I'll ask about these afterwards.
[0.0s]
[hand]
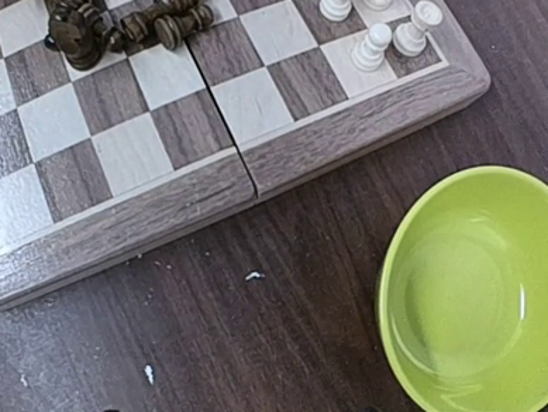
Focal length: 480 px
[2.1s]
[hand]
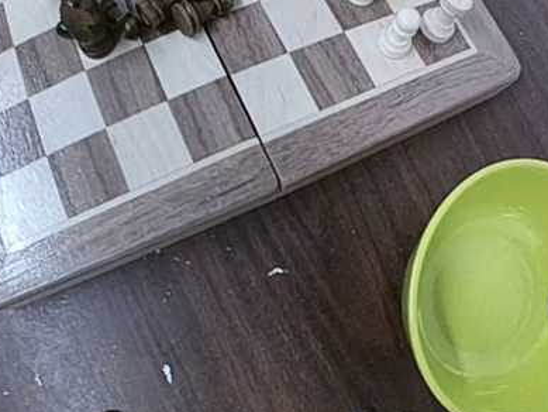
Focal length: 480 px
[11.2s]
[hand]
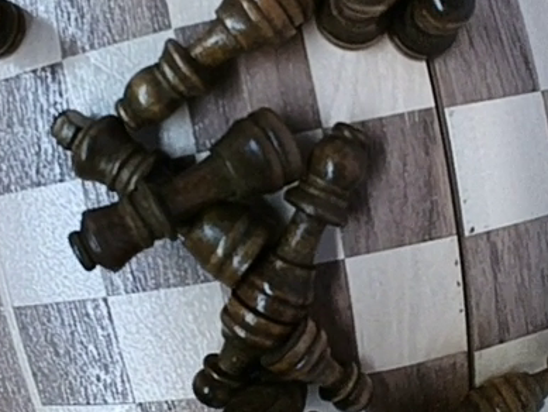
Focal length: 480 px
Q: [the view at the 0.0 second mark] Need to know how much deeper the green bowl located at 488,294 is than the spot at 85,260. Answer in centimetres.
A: Approx. 3.2 cm
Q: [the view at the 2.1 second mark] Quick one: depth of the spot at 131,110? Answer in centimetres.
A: Approx. 19.8 cm
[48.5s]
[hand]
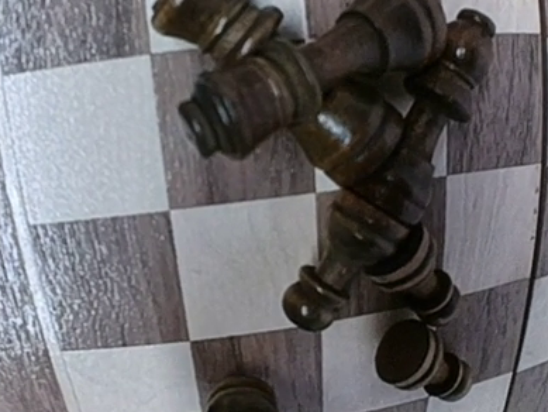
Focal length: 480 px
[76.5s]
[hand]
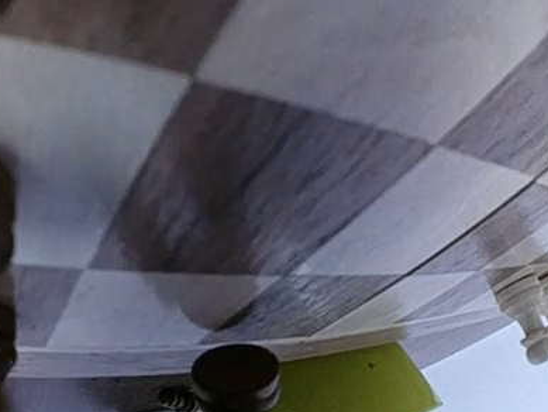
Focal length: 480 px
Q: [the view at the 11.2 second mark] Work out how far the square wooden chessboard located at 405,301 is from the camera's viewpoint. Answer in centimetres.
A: Approx. 11.2 cm
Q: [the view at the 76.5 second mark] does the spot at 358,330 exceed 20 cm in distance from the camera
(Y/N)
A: N
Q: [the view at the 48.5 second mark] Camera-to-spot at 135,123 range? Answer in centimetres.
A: Approx. 8.7 cm
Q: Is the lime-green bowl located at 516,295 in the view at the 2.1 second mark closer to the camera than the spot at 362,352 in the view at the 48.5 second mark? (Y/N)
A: N
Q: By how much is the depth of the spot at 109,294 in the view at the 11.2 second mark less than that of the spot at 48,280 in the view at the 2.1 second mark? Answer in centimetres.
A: 7.0 cm
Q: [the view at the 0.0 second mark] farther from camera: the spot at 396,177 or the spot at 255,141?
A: The spot at 396,177
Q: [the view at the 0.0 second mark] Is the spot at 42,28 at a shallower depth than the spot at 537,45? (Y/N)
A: Y
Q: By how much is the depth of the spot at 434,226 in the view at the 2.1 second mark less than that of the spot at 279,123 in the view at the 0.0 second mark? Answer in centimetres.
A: 4.1 cm
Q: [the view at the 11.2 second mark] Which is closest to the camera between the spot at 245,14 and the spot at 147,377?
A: The spot at 245,14
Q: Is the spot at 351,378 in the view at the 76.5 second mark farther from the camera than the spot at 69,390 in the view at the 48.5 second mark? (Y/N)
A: Y
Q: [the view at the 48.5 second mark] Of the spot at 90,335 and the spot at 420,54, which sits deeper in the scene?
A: The spot at 90,335
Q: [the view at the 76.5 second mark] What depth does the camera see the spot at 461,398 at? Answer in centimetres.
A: Approx. 55.7 cm
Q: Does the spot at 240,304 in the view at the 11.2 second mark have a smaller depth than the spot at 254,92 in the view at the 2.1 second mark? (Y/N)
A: Y
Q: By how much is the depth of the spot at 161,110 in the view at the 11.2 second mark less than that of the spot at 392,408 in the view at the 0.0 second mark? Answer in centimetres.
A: 12.4 cm
